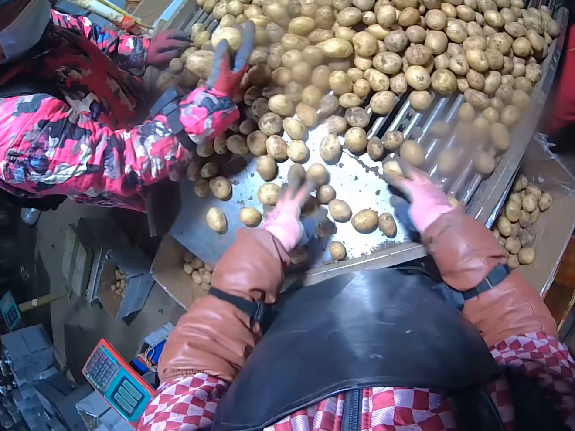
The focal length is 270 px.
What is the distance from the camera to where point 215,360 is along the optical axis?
301 mm

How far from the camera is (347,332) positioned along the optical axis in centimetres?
21.8

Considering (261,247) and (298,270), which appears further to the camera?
(298,270)

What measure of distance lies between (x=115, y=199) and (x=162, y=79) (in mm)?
351

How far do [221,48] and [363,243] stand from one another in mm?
475

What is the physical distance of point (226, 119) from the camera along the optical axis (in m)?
0.442

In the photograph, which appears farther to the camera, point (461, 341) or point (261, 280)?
point (261, 280)

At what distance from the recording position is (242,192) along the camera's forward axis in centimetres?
63.3

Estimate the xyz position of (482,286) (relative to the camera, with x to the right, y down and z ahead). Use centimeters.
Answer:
(27.6, 10.0, 29.8)

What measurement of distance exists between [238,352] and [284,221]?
0.230 metres

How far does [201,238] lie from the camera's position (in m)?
0.677

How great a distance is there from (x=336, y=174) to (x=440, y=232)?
0.900 ft

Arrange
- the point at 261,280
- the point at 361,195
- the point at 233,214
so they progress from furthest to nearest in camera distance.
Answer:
the point at 233,214
the point at 361,195
the point at 261,280

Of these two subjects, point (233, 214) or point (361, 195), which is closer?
point (361, 195)

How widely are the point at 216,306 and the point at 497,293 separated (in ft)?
1.302

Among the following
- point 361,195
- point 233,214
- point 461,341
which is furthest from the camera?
point 233,214

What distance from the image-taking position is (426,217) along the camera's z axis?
37.6cm

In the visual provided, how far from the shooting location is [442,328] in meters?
0.205

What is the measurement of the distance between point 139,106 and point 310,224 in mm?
544

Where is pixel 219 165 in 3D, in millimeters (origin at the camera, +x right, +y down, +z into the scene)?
(-170, -124, 645)

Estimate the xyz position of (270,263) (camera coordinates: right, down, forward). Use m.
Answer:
(-0.026, 0.072, 0.403)

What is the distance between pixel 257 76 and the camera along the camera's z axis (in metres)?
0.564

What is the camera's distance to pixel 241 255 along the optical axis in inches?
16.24
